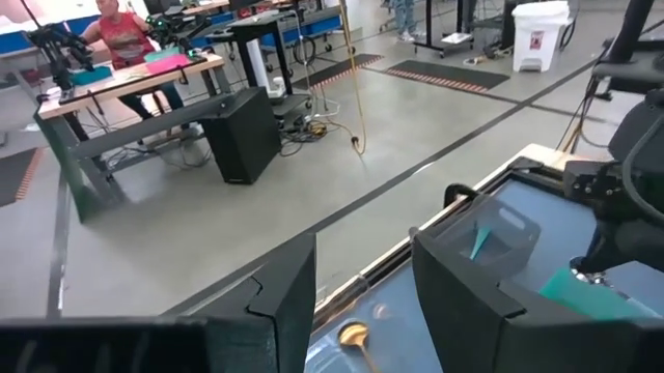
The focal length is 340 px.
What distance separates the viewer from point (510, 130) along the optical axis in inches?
104.41

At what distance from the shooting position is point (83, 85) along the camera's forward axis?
244.4 cm

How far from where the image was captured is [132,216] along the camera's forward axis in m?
2.494

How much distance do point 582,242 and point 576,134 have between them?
0.655 m

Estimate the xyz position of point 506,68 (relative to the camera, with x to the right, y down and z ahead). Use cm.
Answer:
(190.4, -134.0, 369.7)

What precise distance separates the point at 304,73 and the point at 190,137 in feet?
6.001

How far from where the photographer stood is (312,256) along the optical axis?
0.301 feet

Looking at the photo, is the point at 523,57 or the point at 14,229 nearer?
the point at 14,229

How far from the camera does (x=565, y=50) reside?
3.913 m

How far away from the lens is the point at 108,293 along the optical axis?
1882mm

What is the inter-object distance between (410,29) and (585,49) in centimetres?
228.7

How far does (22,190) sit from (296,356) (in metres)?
4.204

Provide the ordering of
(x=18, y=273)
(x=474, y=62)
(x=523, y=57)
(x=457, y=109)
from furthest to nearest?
(x=474, y=62) > (x=523, y=57) > (x=457, y=109) > (x=18, y=273)

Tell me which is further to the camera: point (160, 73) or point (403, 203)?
point (160, 73)

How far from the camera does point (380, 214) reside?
2069mm

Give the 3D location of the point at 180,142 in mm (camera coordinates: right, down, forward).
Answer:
(-1350, -411, 2916)

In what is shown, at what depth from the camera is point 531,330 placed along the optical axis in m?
0.052

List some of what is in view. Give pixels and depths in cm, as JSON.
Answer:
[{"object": "teal handle", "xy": [479, 240], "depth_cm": 65.6}]
